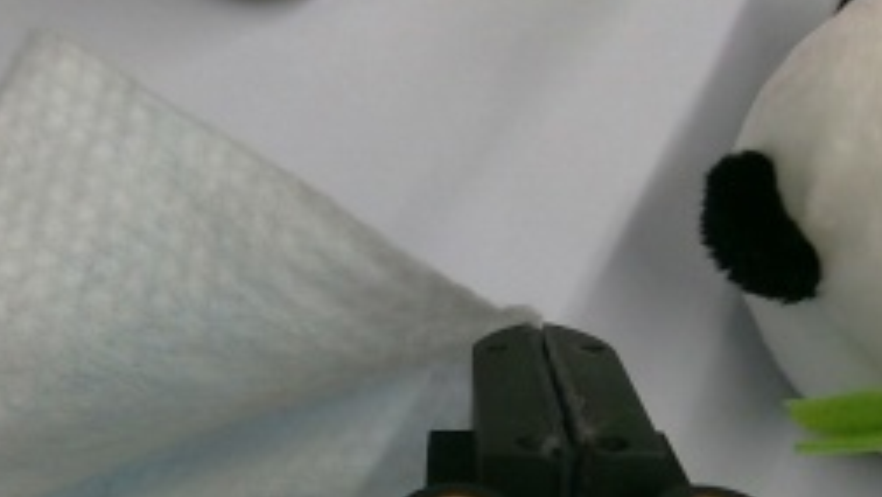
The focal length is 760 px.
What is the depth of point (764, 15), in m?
0.305
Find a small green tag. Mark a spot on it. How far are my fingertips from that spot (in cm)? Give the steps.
Where the fingertips would meet: pixel (534, 387), depth ≈ 11.4 cm
Small green tag: pixel (862, 421), depth ≈ 17.4 cm
Ahead = object depth − fingertip depth = 17.4 − 11.4 = 6.0 cm
Right of the fingertips ≈ 8.1 cm
Down from the fingertips ≈ 1.2 cm
Distance = √(ahead² + right² + down²) = √(6.0² + 8.1² + 1.2²) = 10.2 cm
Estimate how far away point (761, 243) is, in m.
0.177
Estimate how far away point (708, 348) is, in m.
0.232
